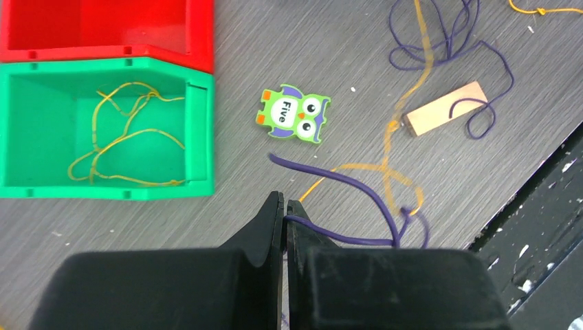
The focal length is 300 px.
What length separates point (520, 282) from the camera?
0.29m

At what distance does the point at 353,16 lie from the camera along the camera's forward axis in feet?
1.03

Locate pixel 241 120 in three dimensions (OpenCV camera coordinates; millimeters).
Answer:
(-54, -49, 321)

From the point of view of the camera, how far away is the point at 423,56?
1.003 feet

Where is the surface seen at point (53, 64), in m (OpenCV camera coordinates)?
(-0.209, -0.089, 0.257)

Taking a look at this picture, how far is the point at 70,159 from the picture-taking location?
0.32 metres

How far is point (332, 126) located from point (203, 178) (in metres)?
0.14

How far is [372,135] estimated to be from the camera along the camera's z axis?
1.009ft

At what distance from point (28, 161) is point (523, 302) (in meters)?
0.49

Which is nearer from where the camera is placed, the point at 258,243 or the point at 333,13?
the point at 258,243

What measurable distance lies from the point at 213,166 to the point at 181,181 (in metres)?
0.05

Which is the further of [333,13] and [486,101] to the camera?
[333,13]

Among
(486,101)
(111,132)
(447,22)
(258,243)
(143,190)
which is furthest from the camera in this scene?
(111,132)

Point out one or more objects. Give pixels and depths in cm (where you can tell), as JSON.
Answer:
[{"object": "green bin", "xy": [200, 137], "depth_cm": 28.4}, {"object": "yellow strand", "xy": [385, 175]}, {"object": "purple cable", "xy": [346, 179]}]

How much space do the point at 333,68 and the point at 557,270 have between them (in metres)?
0.29

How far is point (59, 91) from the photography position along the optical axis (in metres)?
0.31

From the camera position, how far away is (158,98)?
1.066 feet

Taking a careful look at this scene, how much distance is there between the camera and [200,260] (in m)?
0.03
